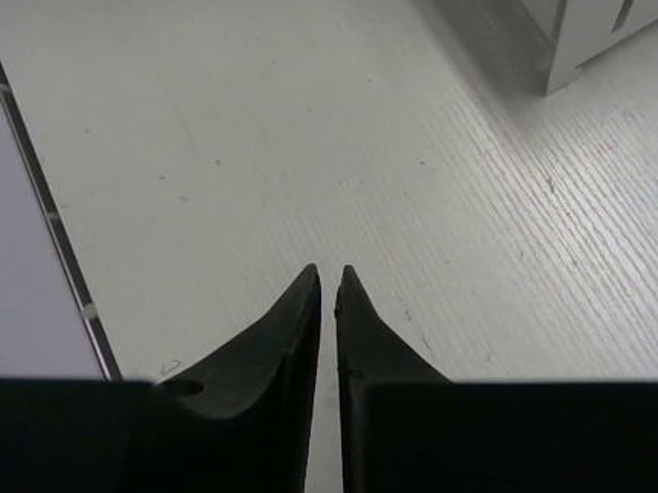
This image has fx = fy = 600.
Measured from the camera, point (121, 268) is 343 mm away.
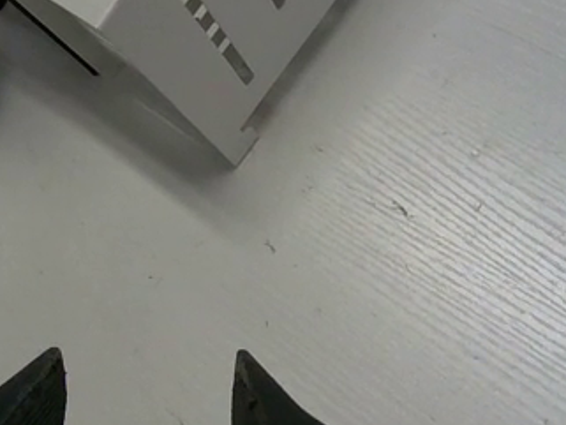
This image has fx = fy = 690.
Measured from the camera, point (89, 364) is 340 mm away.
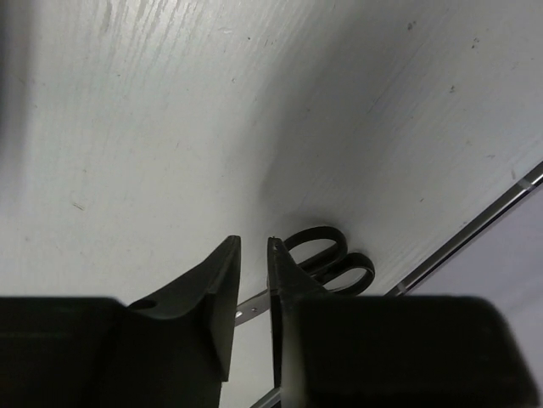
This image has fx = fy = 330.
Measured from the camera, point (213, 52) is 138 mm away.
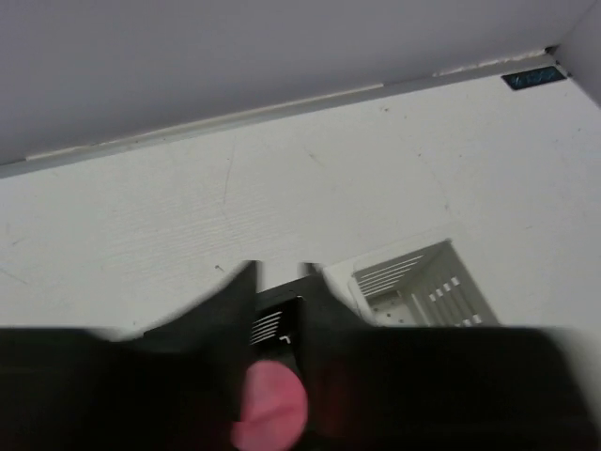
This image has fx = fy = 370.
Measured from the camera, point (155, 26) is 339 mm away.
